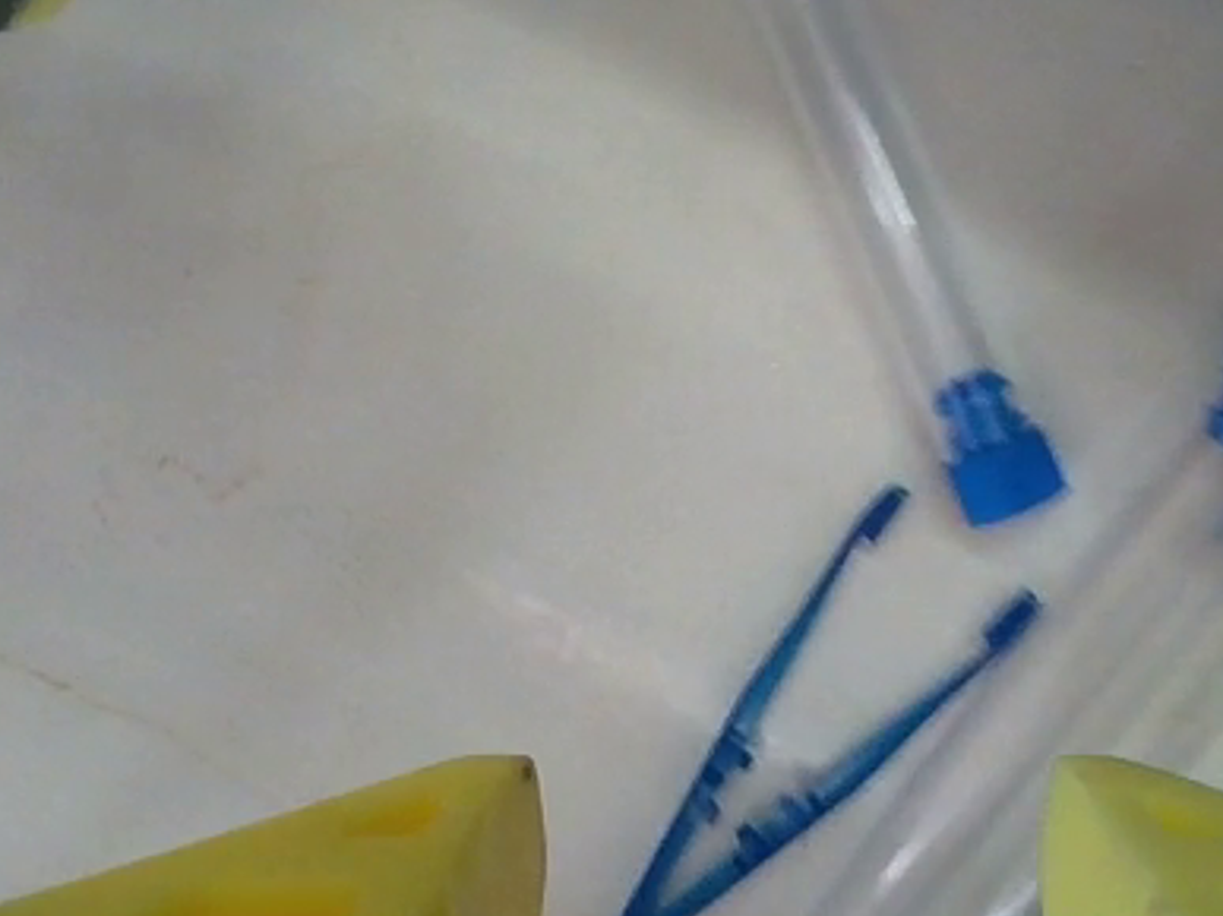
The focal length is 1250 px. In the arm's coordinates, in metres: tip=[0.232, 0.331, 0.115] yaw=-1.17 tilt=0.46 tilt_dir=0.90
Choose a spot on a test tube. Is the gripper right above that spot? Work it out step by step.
Test tube: at (997, 456)
Going straight down, the gripper lands at: (941, 555)
Error right in the picture ≈ 0.009 m
Error up in the picture ≈ 0.016 m
Picture right, in the arm's axes = (cos(yaw), sin(yaw)) = (cos(-1.17), sin(-1.17)) = (0.390, -0.921)
Picture up, in the arm's axes = (-sin(yaw), cos(yaw)) = (0.921, 0.390)
Move = error right * picture right + error up * picture up = 0.009 * (0.390, -0.921) + 0.016 * (0.921, 0.390) = (0.018, -0.002) m
Target = tip + move = (0.232, 0.331) + (0.018, -0.002) = (0.250, 0.329) m
Length of the move = sqrt(0.018^2 + (-0.002)^2) = 0.018 m
Lined up (within 0.02 m)? 0.018 < 0.02, so yes
